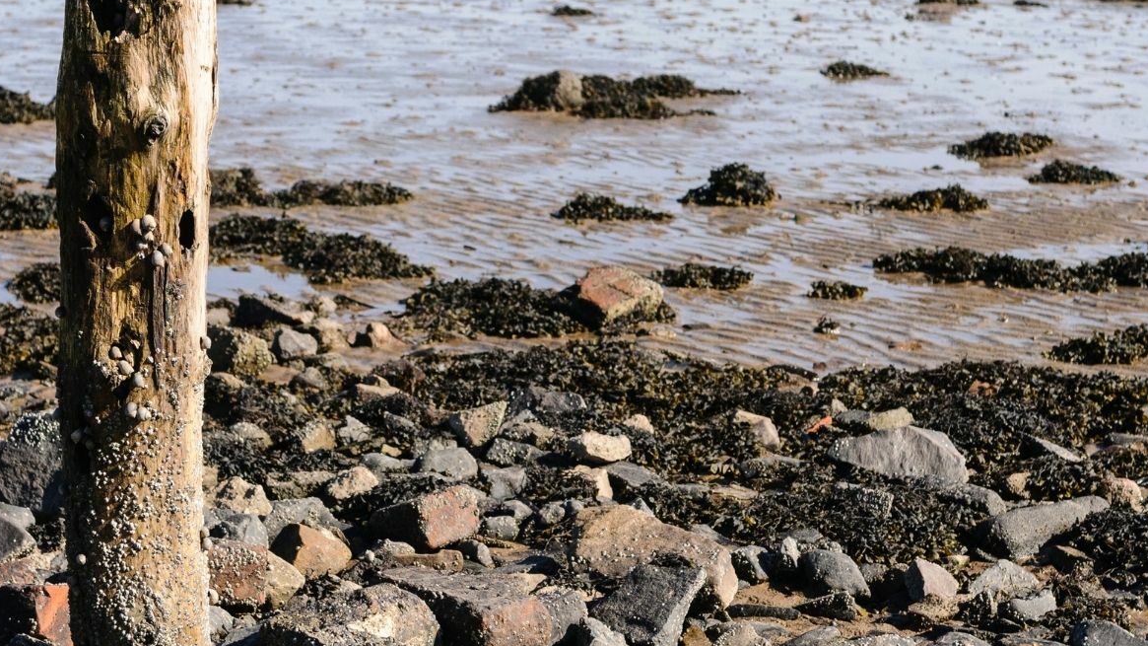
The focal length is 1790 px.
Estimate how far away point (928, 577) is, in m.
8.945
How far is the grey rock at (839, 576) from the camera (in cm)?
914.1
